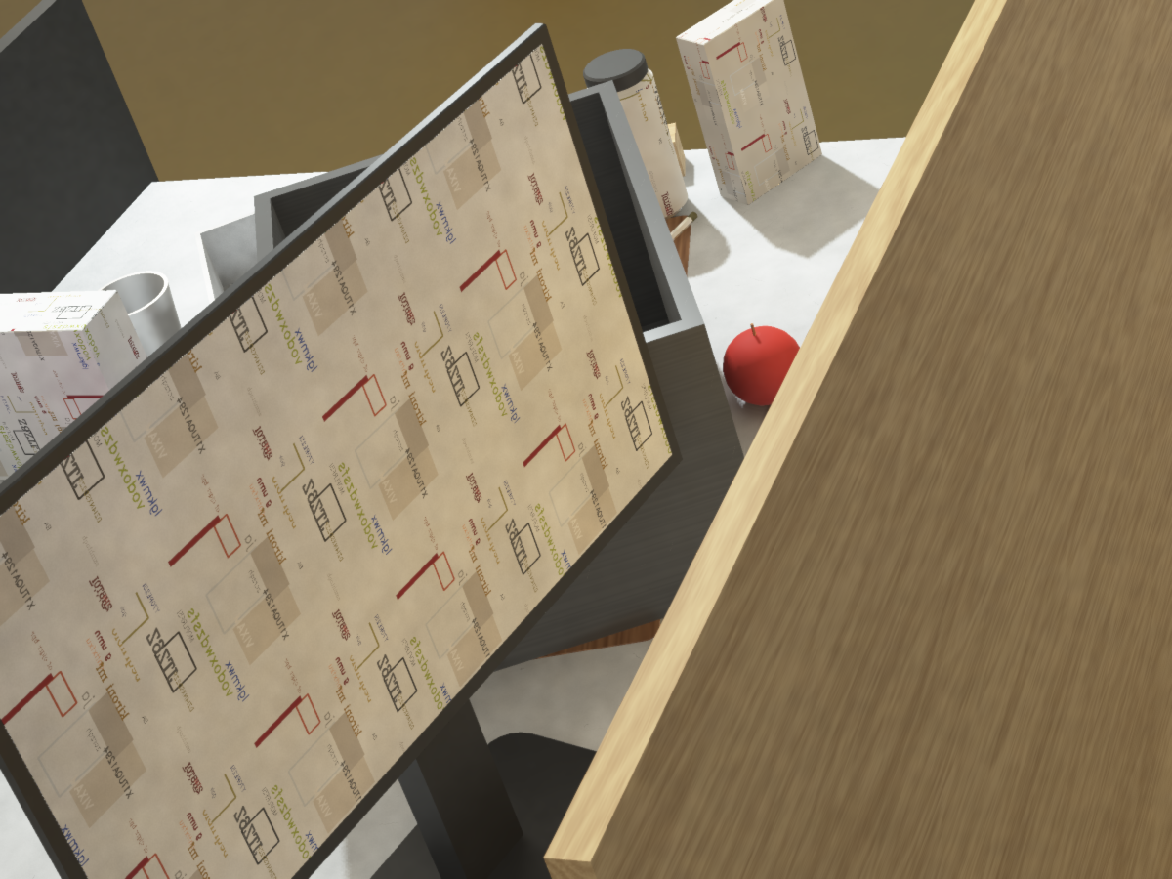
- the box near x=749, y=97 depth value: 211 centimeters
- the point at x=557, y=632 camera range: 169 centimeters
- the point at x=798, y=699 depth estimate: 111 centimeters
